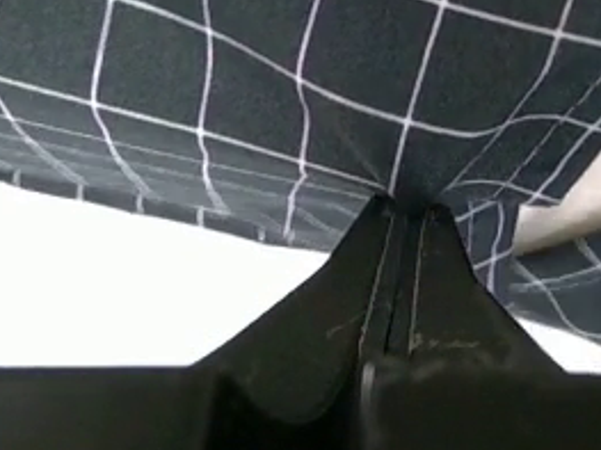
<question>Let me know the depth of the surface at 17,204. I need it in cm.</question>
<answer>29.2 cm</answer>
<question>Need depth of the surface at 396,279 from the camera. I need it in cm.</question>
<answer>10.5 cm</answer>
<question>From the camera, how far is the surface at 177,302? I need it in cm.</question>
<answer>31.6 cm</answer>
